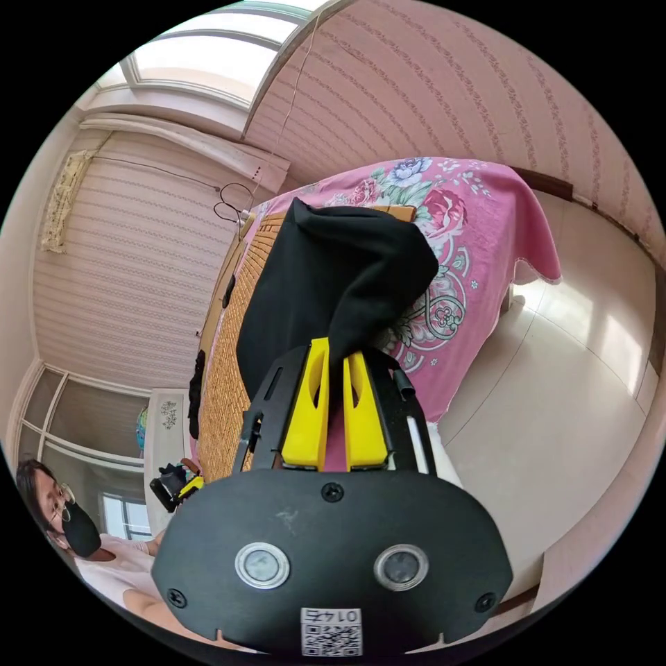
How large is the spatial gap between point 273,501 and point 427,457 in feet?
0.170

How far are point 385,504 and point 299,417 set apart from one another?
0.044m

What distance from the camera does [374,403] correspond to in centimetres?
7.7

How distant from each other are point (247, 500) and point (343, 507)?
0.027m

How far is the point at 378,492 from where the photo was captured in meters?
0.043

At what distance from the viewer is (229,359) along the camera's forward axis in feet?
2.010

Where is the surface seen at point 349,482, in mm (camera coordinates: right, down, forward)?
(4, 39, 46)

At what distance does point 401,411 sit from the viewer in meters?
0.073

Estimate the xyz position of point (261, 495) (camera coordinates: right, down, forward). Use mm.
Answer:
(-20, 43, 41)

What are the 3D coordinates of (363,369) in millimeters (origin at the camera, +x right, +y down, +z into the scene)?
(14, 14, 93)

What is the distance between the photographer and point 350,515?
3.8 cm

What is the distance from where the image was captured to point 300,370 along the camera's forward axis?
92mm

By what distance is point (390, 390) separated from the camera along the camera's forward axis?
82 millimetres

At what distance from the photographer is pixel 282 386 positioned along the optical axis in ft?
0.275

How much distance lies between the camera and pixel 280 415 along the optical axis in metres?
0.071

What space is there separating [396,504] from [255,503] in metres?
0.038

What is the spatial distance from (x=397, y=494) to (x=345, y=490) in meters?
0.014
